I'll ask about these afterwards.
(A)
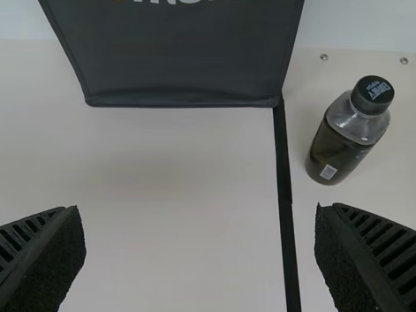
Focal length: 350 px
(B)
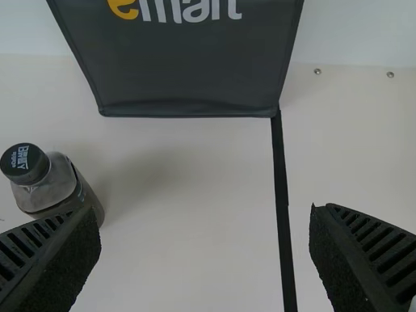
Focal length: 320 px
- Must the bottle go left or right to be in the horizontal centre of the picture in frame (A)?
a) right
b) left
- b
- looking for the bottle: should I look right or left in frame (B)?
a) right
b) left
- b
